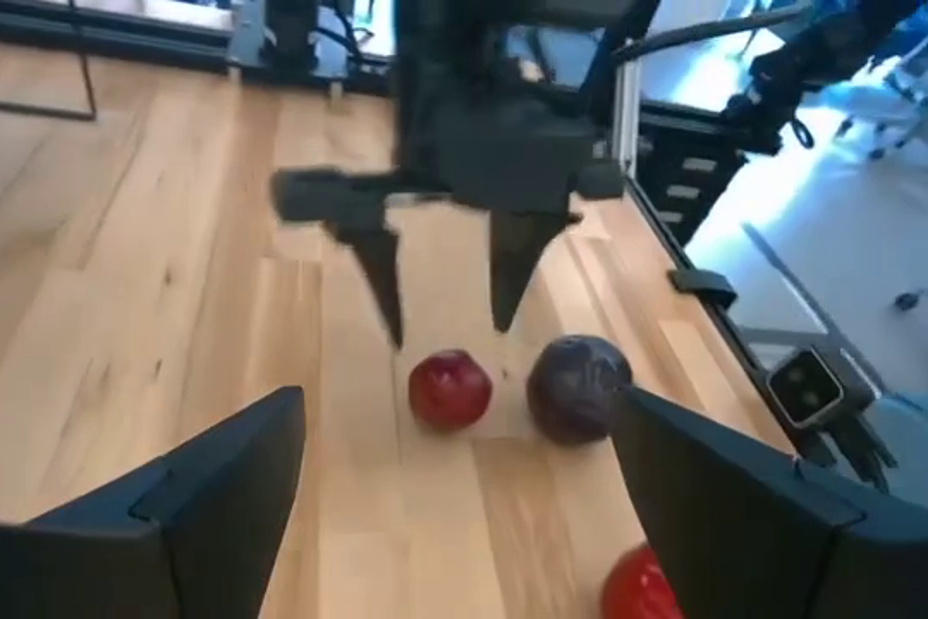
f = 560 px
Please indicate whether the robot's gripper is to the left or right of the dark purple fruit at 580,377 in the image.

left

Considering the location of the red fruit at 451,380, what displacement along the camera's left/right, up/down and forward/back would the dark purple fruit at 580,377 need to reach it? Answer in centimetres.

left by 7, down by 0 and back by 0

